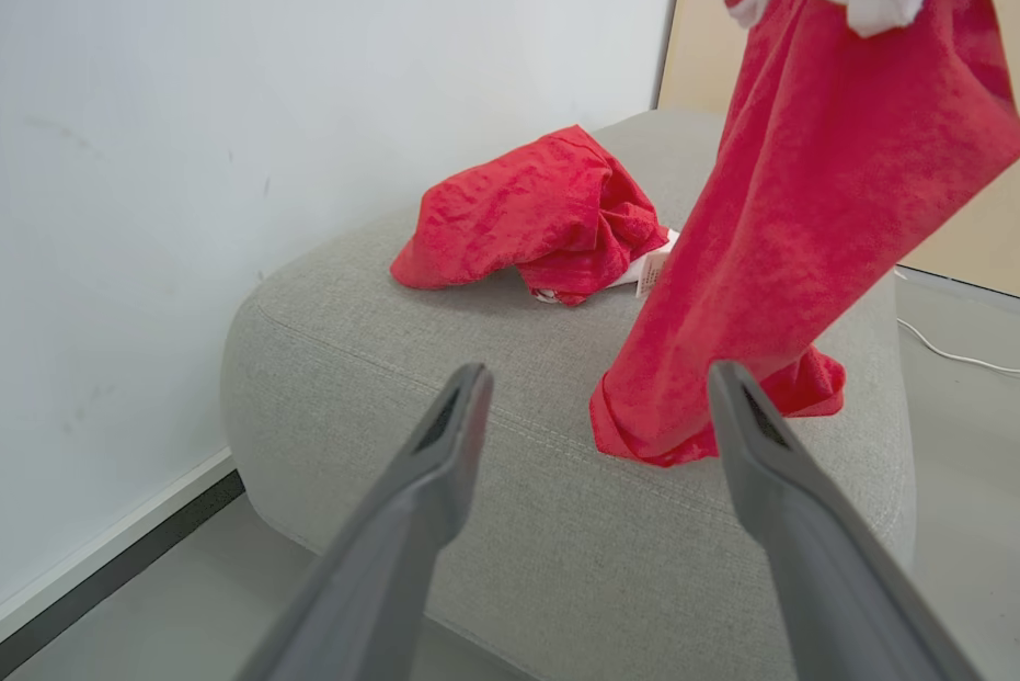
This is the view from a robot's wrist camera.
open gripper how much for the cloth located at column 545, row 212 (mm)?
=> About 108 millimeters
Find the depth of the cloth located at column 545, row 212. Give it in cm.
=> About 37.3 centimeters
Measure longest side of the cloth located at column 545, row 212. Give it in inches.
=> About 7.7 inches
